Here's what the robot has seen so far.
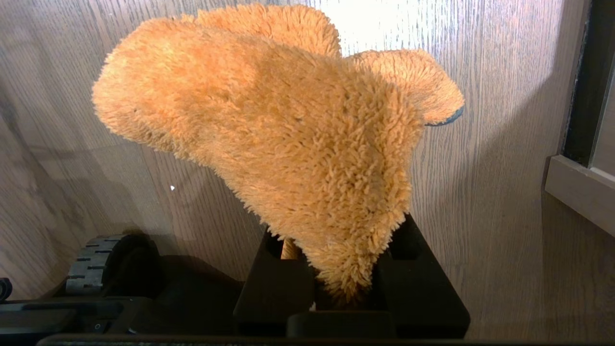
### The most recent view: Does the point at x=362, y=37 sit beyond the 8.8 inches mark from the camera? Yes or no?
Yes

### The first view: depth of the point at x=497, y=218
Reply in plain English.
Looking through the camera, the point at x=497, y=218 is about 19.6 inches away.

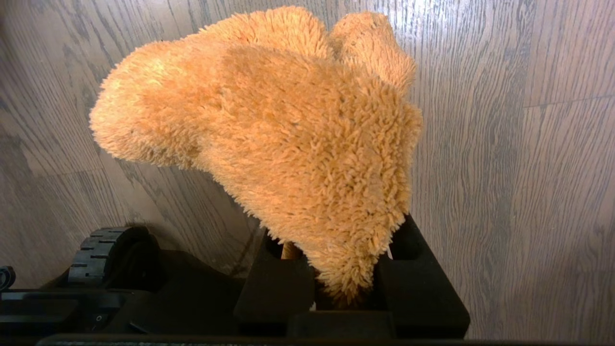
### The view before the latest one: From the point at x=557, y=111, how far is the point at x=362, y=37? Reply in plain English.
The 3D distance between the point at x=557, y=111 and the point at x=362, y=37 comes to 11.8 inches.

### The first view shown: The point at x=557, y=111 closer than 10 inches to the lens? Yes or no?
No

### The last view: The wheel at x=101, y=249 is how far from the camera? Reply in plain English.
The camera sees the wheel at x=101, y=249 at a depth of 17.0 inches.

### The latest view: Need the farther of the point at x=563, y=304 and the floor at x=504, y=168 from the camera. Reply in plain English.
Between the point at x=563, y=304 and the floor at x=504, y=168, the one lying at greater depth is the point at x=563, y=304.

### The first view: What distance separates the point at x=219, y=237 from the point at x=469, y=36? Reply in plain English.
Taking depth into account, the point at x=219, y=237 and the point at x=469, y=36 are 18.0 inches apart.

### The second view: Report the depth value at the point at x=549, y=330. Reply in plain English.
From where the picture was taken, the point at x=549, y=330 is about 23.8 inches away.

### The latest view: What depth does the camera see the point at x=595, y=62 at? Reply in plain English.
The point at x=595, y=62 has a depth from the camera of 15.4 inches.

